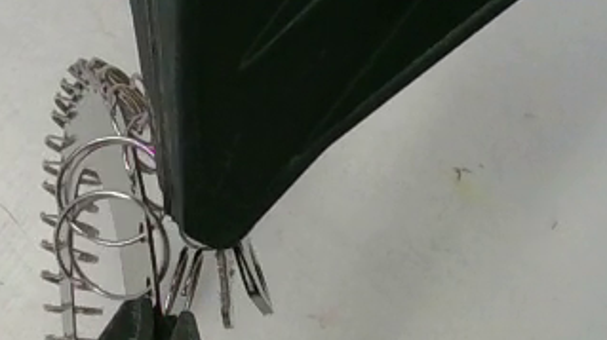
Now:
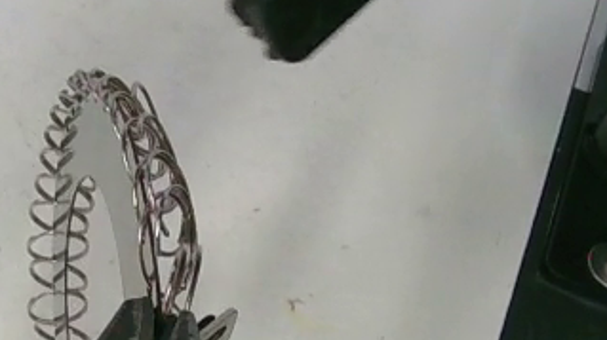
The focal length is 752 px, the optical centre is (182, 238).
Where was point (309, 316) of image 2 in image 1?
[475, 188]
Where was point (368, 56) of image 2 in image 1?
out of view
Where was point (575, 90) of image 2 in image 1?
out of view
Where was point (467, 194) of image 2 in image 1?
out of view
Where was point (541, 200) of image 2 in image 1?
out of view
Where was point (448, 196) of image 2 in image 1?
out of view
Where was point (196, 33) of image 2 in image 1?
out of view
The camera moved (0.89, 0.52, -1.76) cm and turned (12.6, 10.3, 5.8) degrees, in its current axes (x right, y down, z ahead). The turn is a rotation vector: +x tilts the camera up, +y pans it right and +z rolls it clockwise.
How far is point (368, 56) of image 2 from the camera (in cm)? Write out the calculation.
Match in image 1: out of view, so can't triangulate
Estimated depth: about 48.7 cm
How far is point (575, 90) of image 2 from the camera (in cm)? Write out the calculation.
Match in image 1: out of view, so can't triangulate
Estimated depth: about 47.5 cm
